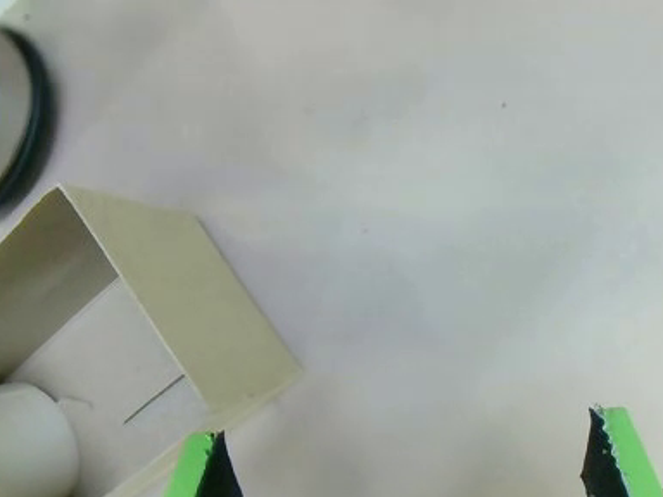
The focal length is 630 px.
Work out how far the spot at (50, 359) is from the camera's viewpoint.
28.0 centimeters
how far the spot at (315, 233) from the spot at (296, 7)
10.3 centimeters
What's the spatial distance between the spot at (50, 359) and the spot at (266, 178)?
13.8 centimeters
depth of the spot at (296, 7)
26.6 centimeters
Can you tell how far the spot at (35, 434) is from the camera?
24.6 centimeters
